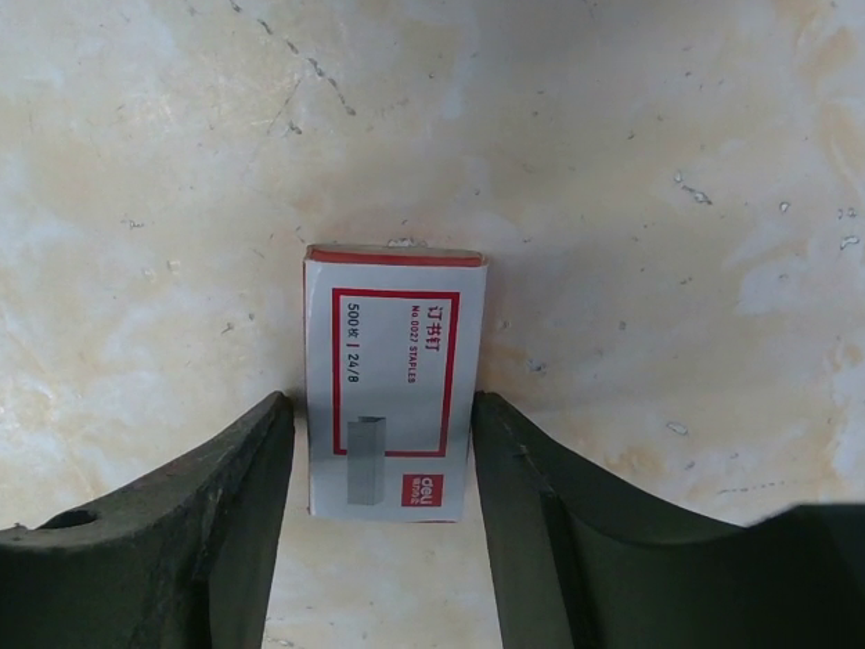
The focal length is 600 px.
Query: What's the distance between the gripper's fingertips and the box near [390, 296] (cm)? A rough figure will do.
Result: ~3 cm
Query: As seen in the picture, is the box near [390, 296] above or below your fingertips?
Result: above
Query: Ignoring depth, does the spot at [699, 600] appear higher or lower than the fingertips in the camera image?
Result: lower
